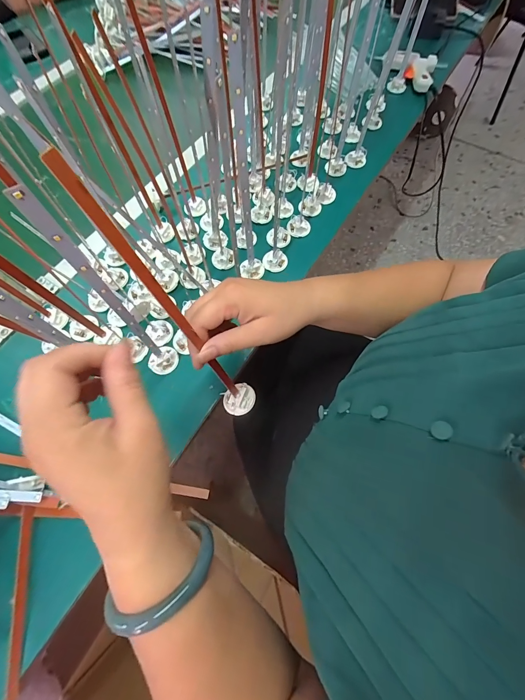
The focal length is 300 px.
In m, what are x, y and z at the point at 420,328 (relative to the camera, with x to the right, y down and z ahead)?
(0.132, -0.020, 0.254)

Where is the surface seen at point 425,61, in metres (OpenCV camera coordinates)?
(0.340, -0.610, 0.590)

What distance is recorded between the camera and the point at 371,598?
167 millimetres

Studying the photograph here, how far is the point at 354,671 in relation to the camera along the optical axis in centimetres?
15.5

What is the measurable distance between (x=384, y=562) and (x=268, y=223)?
461 mm

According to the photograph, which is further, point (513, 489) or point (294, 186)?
point (294, 186)

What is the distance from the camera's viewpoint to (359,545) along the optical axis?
185 millimetres

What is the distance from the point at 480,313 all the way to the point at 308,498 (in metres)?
0.18

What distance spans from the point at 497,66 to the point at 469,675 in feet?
8.24

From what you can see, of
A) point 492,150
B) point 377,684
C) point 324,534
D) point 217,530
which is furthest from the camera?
point 492,150

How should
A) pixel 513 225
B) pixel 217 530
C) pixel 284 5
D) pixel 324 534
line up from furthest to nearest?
pixel 513 225 → pixel 217 530 → pixel 284 5 → pixel 324 534

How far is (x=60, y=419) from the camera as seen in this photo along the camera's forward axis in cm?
16.4

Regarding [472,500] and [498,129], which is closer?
[472,500]

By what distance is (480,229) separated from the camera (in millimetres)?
1324

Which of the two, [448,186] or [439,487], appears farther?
[448,186]

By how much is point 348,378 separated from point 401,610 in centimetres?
15.9

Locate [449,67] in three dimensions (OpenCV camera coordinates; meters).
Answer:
(0.400, -0.609, 0.603)

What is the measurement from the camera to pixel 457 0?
672 mm

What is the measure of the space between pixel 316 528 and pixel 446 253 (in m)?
1.44

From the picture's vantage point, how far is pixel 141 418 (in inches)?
7.40

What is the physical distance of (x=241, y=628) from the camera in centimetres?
22.5

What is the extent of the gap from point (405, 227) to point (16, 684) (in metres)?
1.64

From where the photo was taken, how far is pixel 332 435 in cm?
23.9
